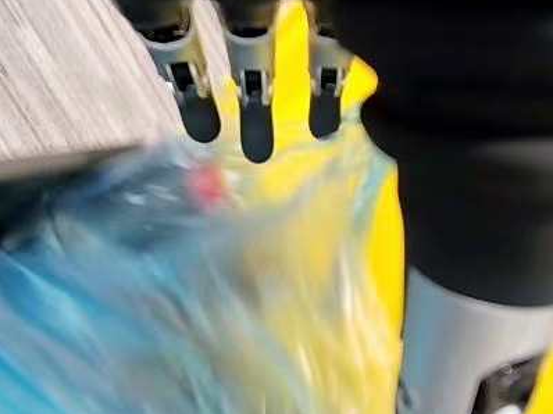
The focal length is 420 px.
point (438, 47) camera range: 2.1 inches
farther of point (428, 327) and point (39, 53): Point (39, 53)
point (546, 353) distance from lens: 2.3 inches
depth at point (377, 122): 2.5 inches
